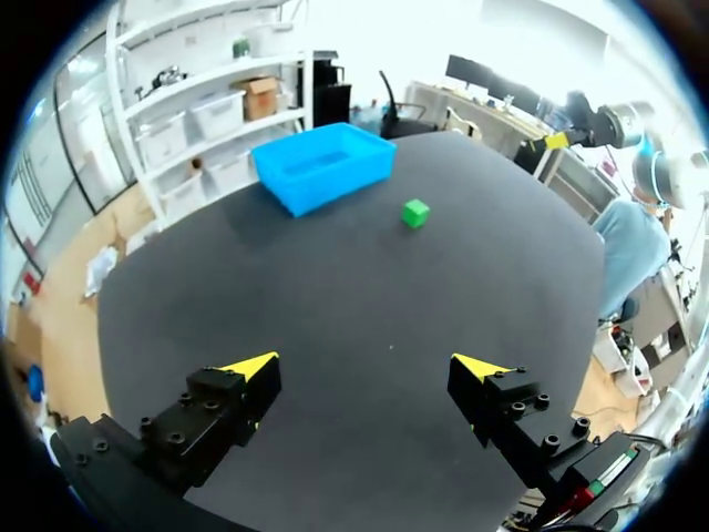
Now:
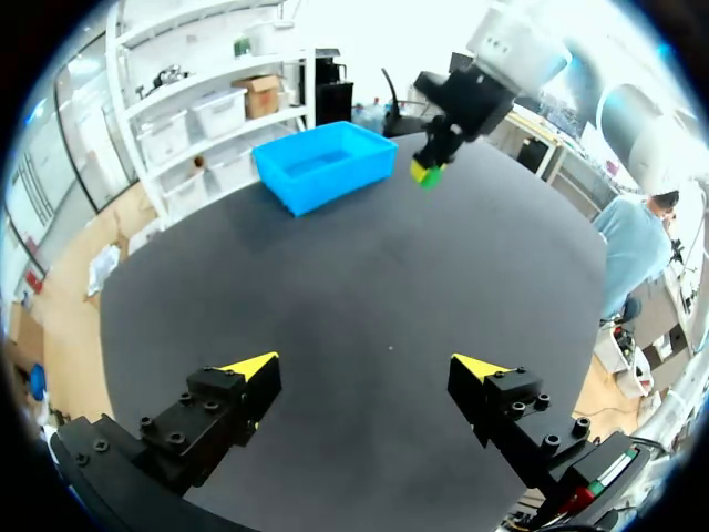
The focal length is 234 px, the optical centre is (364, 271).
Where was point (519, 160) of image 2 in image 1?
[515, 161]
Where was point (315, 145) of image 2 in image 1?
[313, 146]
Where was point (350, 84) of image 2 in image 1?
[348, 87]
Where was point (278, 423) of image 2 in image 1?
[278, 424]
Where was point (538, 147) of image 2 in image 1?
[535, 149]
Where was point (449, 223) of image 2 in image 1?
[447, 224]
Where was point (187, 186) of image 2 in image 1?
[185, 188]
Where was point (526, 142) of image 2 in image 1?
[523, 144]
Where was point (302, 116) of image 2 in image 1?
[300, 118]
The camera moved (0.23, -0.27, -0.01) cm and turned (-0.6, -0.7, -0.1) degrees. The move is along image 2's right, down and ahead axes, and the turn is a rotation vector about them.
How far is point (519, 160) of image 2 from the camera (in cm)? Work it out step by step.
Same point in image 1: (515, 161)
Lens distortion: too large to triangulate
Depth ≈ 176.5 cm
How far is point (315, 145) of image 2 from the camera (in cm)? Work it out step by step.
Same point in image 1: (313, 146)
Lens distortion: too large to triangulate
Depth ≈ 44.6 cm
